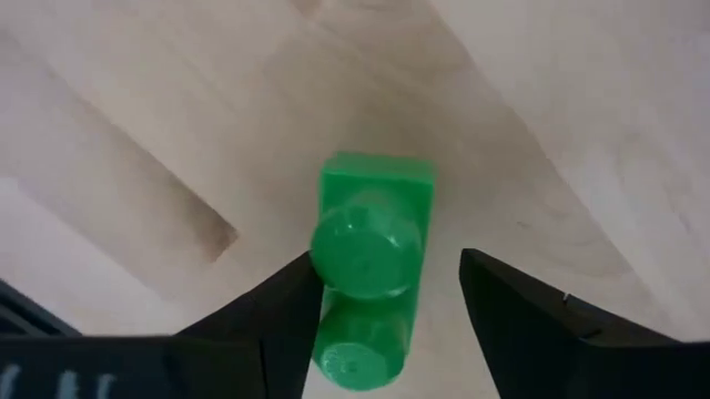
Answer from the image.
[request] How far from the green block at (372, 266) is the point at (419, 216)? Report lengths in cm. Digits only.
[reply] 1.9
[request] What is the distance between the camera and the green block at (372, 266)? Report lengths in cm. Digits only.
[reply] 8.8
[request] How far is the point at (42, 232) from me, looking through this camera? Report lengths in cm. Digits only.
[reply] 12.8
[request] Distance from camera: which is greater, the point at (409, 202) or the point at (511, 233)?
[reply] point at (511, 233)
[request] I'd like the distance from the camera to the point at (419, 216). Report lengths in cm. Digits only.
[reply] 9.6
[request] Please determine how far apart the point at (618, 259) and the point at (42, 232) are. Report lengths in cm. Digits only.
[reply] 20.4
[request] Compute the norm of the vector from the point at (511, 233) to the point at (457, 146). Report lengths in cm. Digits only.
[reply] 3.6
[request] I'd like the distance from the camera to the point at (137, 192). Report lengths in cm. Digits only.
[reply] 12.1
